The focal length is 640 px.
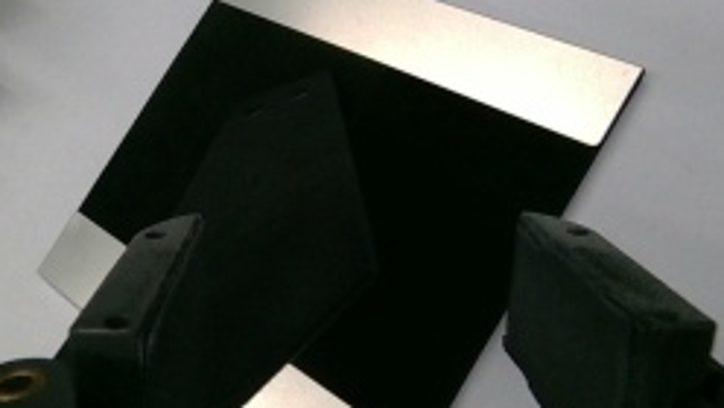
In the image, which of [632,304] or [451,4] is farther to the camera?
[451,4]

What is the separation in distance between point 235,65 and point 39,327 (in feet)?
0.41

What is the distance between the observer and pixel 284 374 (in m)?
0.20

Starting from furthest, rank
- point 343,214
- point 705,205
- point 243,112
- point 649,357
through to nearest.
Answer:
point 243,112, point 343,214, point 705,205, point 649,357

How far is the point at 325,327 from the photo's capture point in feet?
0.66

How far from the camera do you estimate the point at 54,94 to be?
0.27 m

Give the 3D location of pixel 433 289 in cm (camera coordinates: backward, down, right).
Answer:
(-19.6, 2.6, 2.1)

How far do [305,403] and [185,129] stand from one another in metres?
0.11

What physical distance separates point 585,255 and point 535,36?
14.1 centimetres

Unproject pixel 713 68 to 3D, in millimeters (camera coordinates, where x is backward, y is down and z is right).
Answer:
(-196, -40, 103)

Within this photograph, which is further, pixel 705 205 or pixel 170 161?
pixel 170 161

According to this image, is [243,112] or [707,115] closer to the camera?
[707,115]

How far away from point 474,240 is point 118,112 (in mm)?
154

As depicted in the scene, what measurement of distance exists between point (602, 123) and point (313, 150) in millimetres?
92

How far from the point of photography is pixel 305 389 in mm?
197

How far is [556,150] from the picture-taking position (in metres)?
0.20

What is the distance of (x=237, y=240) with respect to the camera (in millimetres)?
217

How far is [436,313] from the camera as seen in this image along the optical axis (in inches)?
7.60

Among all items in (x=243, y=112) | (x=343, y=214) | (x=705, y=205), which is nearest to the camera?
(x=705, y=205)

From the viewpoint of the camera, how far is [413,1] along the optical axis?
0.23 m

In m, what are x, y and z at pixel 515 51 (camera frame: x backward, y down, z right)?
(-0.213, -0.050, 0.049)

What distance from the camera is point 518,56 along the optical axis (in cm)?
21.2
